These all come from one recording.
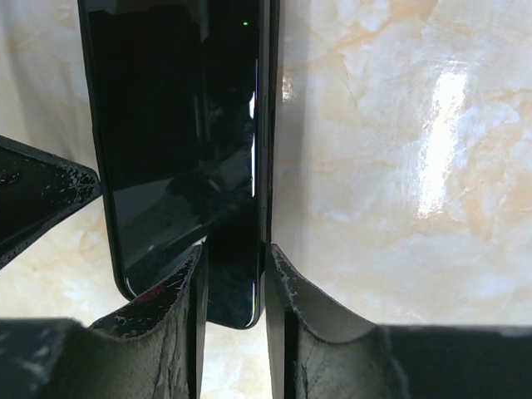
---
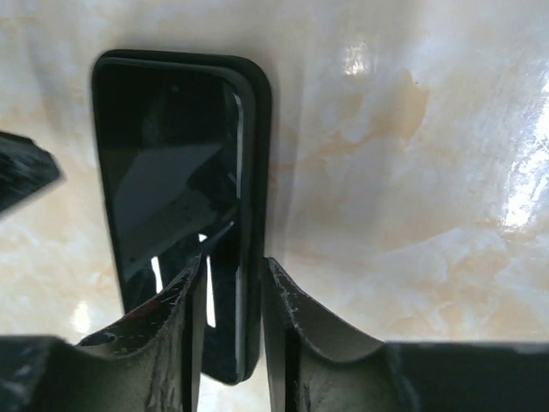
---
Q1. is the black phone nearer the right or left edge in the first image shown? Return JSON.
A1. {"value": "left"}

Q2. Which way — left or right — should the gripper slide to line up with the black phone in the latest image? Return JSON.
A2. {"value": "left"}

